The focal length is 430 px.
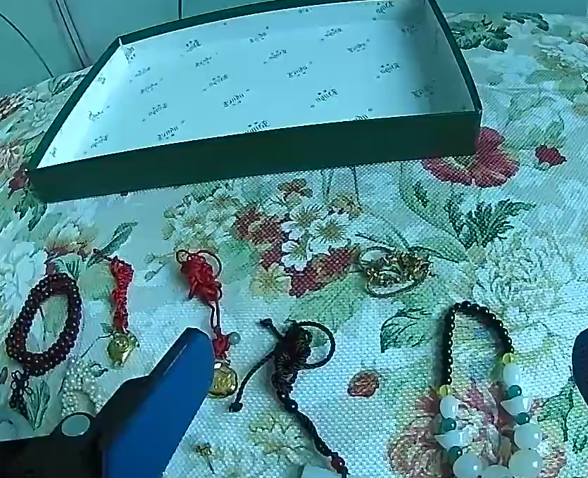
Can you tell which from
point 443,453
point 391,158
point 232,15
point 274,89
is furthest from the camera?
point 232,15

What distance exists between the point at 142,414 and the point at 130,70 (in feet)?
1.417

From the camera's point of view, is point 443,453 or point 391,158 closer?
point 443,453

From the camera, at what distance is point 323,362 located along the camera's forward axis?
0.194 m

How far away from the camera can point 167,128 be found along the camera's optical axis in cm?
33.4

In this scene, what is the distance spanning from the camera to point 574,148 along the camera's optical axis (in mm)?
240

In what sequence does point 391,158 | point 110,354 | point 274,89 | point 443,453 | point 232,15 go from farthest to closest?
point 232,15 > point 274,89 > point 391,158 > point 110,354 > point 443,453

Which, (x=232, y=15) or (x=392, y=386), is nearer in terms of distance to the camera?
(x=392, y=386)

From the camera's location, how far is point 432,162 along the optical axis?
0.256m

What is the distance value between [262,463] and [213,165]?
178 mm

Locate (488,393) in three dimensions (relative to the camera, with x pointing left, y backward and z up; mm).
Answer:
(-81, -167, -70)

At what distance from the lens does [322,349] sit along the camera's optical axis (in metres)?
0.199

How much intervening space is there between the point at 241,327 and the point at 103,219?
0.471 feet

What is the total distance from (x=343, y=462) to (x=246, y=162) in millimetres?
182

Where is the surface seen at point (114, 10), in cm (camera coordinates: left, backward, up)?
(23.7, -45.0, 26.8)

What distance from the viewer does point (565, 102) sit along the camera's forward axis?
0.268 meters

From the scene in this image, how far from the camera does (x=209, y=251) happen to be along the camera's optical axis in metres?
0.241

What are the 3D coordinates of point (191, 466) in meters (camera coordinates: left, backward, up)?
(0.052, -0.177, -0.103)

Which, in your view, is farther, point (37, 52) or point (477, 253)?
point (37, 52)

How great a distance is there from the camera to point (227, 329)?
216 mm

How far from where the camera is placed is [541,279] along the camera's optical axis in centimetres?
19.2

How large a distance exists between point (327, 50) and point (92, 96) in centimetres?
23.1

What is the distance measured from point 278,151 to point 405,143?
77 mm
